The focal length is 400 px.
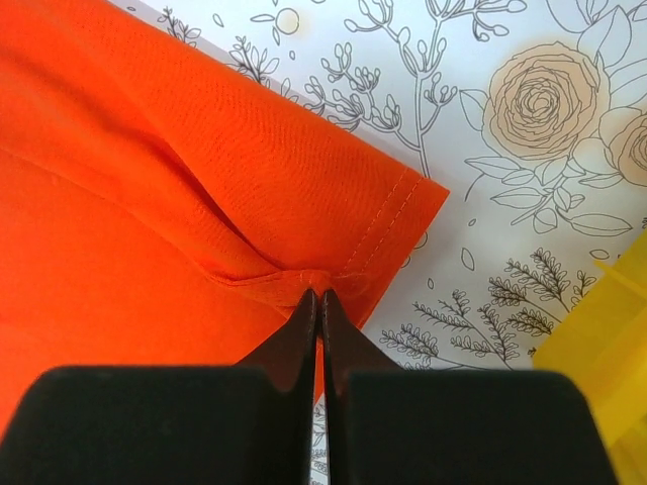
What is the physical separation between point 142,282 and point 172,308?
1.9 cm

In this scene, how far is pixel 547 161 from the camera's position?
0.14 m

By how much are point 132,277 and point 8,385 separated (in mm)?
117

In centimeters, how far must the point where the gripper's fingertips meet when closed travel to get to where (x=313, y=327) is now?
4.0

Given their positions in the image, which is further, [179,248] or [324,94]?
[179,248]

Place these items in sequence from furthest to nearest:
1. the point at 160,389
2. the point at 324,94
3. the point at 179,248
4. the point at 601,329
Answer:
the point at 179,248 > the point at 324,94 > the point at 601,329 > the point at 160,389

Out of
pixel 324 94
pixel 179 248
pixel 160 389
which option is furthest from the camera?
pixel 179 248

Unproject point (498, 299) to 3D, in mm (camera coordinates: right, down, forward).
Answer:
(70, 21, 159)

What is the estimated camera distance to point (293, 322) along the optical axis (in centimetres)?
10.9

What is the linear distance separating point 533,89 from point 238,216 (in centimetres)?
12.0

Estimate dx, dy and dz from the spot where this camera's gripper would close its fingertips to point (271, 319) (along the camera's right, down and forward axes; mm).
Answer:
(-22, 14, 31)

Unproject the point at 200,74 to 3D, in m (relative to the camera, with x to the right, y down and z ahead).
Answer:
(-0.048, -0.068, 0.154)

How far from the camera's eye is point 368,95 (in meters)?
0.15

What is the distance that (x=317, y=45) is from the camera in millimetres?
148

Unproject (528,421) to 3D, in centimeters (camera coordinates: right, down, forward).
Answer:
(1.6, 1.4, 3.1)

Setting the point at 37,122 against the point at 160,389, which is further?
the point at 37,122

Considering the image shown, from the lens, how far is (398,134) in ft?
0.49

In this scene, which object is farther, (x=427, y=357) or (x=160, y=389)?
(x=427, y=357)

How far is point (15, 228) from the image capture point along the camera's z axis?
194 millimetres

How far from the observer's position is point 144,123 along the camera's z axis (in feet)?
0.54

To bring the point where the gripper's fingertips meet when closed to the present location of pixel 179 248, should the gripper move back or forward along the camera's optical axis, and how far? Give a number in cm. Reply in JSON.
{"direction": "forward", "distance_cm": 2.7}

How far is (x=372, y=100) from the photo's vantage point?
0.15m

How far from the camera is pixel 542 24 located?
0.13 m

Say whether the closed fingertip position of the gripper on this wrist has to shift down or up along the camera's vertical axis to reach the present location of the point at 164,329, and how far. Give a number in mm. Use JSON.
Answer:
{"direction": "down", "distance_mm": 21}

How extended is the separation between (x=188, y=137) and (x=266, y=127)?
34 mm
